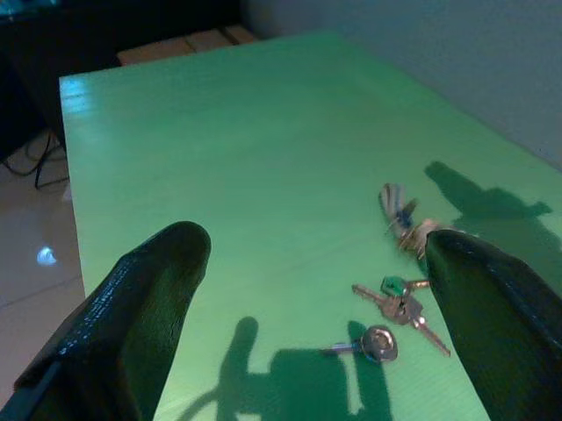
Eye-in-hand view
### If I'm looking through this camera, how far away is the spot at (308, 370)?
9.1in

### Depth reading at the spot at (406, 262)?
11.4in

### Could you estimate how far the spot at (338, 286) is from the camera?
10.8in

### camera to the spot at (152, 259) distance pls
3.0in

